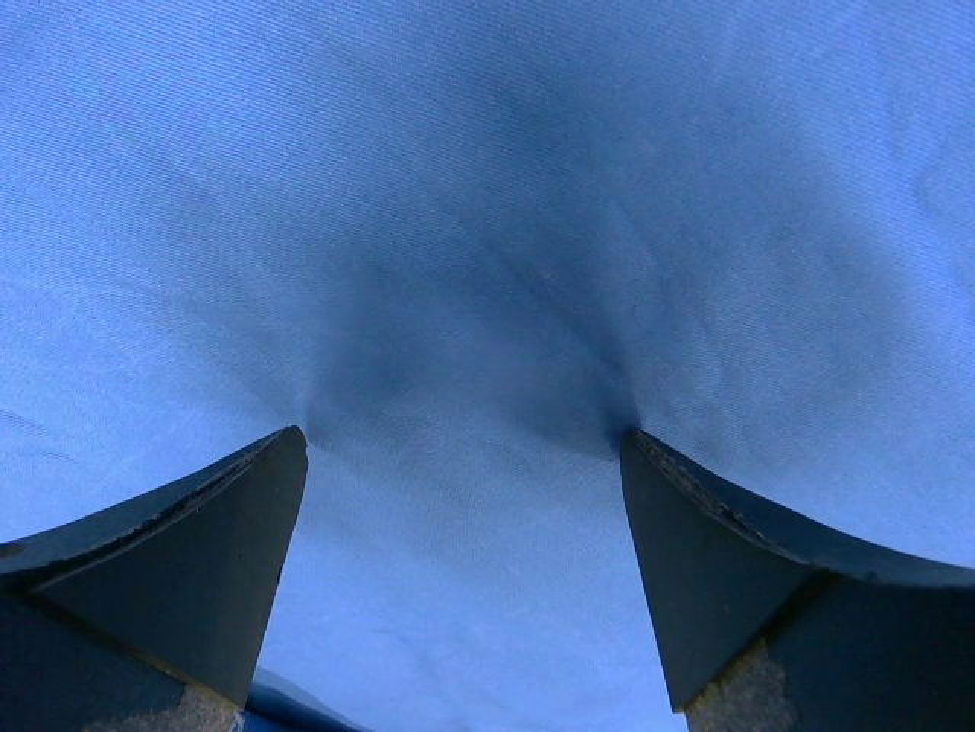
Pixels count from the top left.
Operator: how far is the blue cloth @ 465,240 in front of gripper along the direction its pointing
I need it in centimetres. A rough figure will do. Return JSON.
Robot: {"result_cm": 2}
